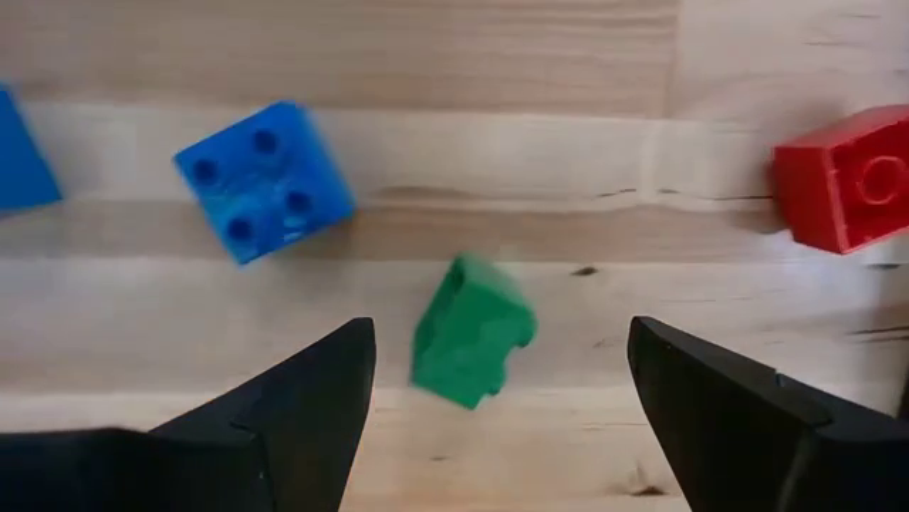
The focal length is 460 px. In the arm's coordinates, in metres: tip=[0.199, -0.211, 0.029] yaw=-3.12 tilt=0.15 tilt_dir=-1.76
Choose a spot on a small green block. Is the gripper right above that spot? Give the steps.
Small green block: pixel (472, 330)
Spot straight below the gripper: (503, 324)
Gap right in the image ≈ -0.008 m
Gap up in the image ≈ -0.002 m
Image right, in the arm's axes = (cos(yaw), sin(yaw)) = (cos(-3.12), sin(-3.12)) = (-1.000, -0.022)
Image up, in the arm's axes = (-sin(yaw), cos(yaw)) = (0.022, -1.000)
Move = gap right · image right + gap up · image up = -0.008 · (-1.000, -0.022) + (-0.002) · (0.022, -1.000) = (0.008, 0.002) m
New position = tip + move = (0.199, -0.211) + (0.008, 0.002) = (0.207, -0.209) m
Distance to move = √(0.008² + 0.002²) = 0.008 m
Lined up (within 0.02 m)? 0.008 < 0.02, so yes
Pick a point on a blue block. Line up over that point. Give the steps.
Blue block: pixel (266, 181)
Spot straight below the gripper: (503, 324)
Gap right in the image ≈ -0.059 m
Gap up in the image ≈ 0.035 m
Image right, in the arm's axes = (cos(yaw), sin(yaw)) = (cos(-3.12), sin(-3.12)) = (-1.000, -0.022)
Image up, in the arm's axes = (-sin(yaw), cos(yaw)) = (0.022, -1.000)
Move = gap right · image right + gap up · image up = -0.059 · (-1.000, -0.022) + 0.035 · (0.022, -1.000) = (0.060, -0.034) m
New position = tip + move = (0.199, -0.211) + (0.060, -0.034) = (0.259, -0.245) m
Distance to move = √(0.060² + (-0.034)²) = 0.069 m
Lined up before the move (within 0.02 m)? 0.069 ≥ 0.02, so no
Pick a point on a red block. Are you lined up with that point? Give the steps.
Red block: pixel (845, 177)
Spot straight below the gripper: (503, 324)
Gap right in the image ≈ 0.098 m
Gap up in the image ≈ 0.037 m
Image right, in the arm's axes = (cos(yaw), sin(yaw)) = (cos(-3.12), sin(-3.12)) = (-1.000, -0.022)
Image up, in the arm's axes = (-sin(yaw), cos(yaw)) = (0.022, -1.000)
Move = gap right · image right + gap up · image up = 0.098 · (-1.000, -0.022) + 0.037 · (0.022, -1.000) = (-0.097, -0.039) m
New position = tip + move = (0.199, -0.211) + (-0.097, -0.039) = (0.102, -0.250) m
Distance to move = √((-0.097)² + (-0.039)²) = 0.105 m
Lined up (within 0.02 m)? 0.105 ≥ 0.02, so no
